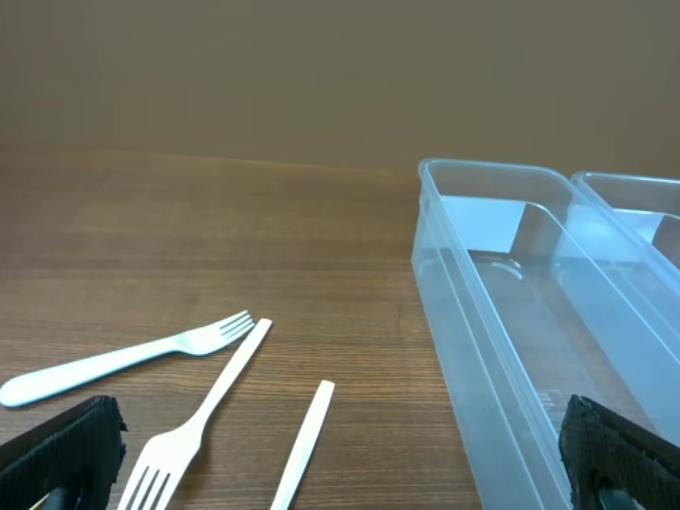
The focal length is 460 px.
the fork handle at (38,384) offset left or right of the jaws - left: 18.8 centimetres
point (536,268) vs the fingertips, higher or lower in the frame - higher
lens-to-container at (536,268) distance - 44.7 centimetres
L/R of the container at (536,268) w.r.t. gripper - right
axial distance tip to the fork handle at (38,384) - 14.7 centimetres
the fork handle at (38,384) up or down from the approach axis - down
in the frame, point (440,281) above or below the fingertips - above
